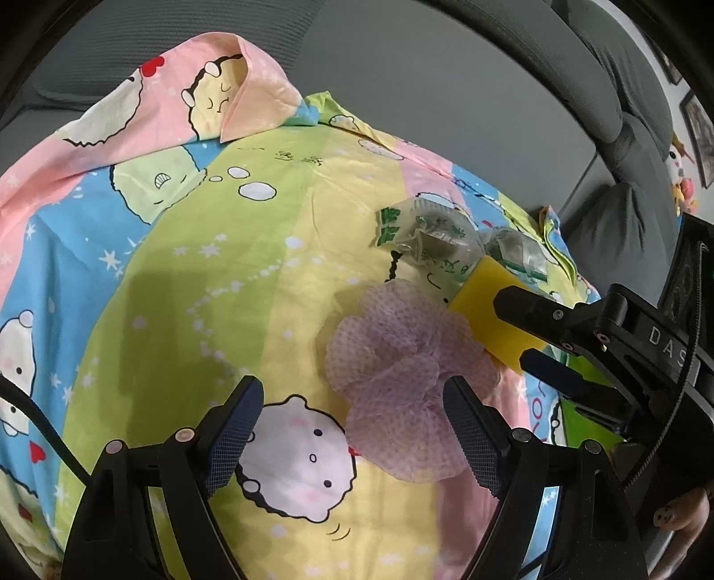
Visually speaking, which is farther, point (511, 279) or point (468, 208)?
point (468, 208)

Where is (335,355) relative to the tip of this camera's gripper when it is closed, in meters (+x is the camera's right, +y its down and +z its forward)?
(-0.010, -0.007, 0.022)

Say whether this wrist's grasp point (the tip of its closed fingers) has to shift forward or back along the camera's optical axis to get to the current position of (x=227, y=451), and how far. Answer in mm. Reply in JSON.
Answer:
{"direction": "back", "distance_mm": 55}

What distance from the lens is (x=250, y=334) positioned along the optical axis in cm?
15.9

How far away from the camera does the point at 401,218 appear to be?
240 mm

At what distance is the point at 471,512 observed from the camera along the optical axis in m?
0.14

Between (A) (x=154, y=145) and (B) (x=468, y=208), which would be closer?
(A) (x=154, y=145)

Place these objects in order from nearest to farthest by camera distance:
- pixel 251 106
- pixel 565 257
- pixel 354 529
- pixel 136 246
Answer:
pixel 354 529 → pixel 136 246 → pixel 251 106 → pixel 565 257

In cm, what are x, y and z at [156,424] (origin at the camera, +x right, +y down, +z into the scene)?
(-10.5, 6.3, 10.9)

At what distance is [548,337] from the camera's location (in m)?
0.10

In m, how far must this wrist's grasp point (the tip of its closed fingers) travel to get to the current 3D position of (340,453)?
0.05

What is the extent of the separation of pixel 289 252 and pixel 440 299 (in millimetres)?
138

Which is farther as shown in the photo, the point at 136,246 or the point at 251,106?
the point at 251,106

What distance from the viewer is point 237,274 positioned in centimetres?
17.7

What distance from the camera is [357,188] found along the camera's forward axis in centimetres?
29.2

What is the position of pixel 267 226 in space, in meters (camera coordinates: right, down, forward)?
(-0.071, -0.064, 0.210)

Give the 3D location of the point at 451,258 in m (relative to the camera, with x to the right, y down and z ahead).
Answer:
(0.084, -0.041, 0.226)

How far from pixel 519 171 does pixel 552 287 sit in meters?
0.29

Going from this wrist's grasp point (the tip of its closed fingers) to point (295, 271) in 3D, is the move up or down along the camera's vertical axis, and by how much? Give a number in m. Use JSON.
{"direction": "up", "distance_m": 0.060}

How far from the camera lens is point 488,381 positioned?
0.537ft

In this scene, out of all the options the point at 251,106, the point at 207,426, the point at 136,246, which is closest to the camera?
the point at 207,426

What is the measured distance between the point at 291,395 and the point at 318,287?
0.08m

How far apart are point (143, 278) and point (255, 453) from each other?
0.14 meters

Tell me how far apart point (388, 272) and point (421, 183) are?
223mm

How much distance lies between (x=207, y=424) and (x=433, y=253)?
0.21m

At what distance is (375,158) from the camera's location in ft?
1.20

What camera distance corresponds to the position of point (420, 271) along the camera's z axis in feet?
0.82
